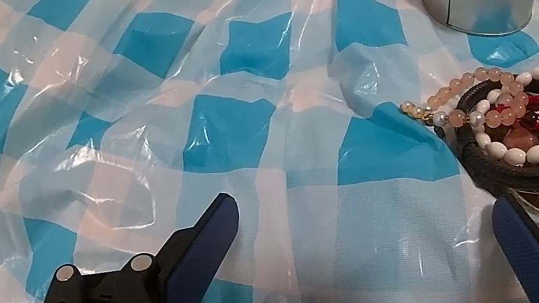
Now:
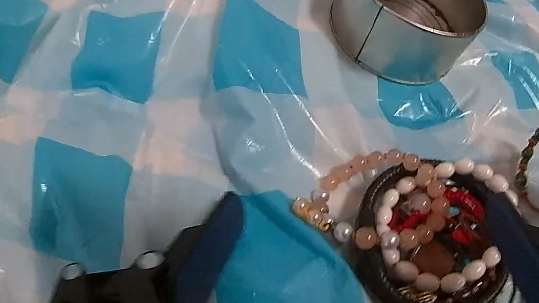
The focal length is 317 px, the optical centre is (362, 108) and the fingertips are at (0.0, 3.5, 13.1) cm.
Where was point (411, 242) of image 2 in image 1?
[495, 120]
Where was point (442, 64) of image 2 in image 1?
[517, 13]
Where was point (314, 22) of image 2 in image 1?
[409, 4]
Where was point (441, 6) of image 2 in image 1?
out of view
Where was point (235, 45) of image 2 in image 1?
[350, 19]
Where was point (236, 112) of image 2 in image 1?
[356, 60]
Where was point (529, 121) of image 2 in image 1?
out of view
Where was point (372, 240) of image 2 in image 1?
[461, 118]
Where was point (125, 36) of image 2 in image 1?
[261, 34]
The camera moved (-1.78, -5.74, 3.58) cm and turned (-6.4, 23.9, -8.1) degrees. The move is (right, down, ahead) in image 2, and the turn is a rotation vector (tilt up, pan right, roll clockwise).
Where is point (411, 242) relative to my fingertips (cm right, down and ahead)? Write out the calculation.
Match in image 1: (495, 120)
Lens distortion: small
With the camera's turn undone = (495, 120) rotated by (6.4, -23.9, 8.1) degrees = (356, 93)
Parallax in y = 93 - 242 = -149 px
Pixels from centre = 93 - 108 = -15 px
Depth = (focal length * move down - pixels from centre * move ahead) / parallax = (317 * (-5.74) - (-15) * 3.58) / (-149) = (-1819.58 - (-53.7)) / (-149) = -1765.88 / (-149) = 11.9 cm
Right of the camera ≈ 2.0 cm
Down from the camera ≈ 5.4 cm
Offset = (right, down, depth) - fingertips = (2.0, 5.4, 11.9) - (0.0, 3.5, 13.1) = (2.0, 1.9, -1.2) cm
Between the fingers? maybe
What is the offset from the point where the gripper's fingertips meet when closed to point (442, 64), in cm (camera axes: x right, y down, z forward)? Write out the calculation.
Match in image 1: (517, 13)
Lens distortion: too large to triangulate
Depth ≈ 19.4 cm
Right of the camera = (x - centre x) * depth / focal length = (442 - 362) * 19.4 / 317 = 4.9 cm
Down from the camera = (y - centre y) * depth / focal length = (64 - 108) * 19.4 / 317 = -2.7 cm
Offset = (right, down, depth) - fingertips = (4.9, -2.7, 19.4) - (0.0, 3.5, 13.1) = (4.9, -6.2, 6.3) cm
Between the fingers? no
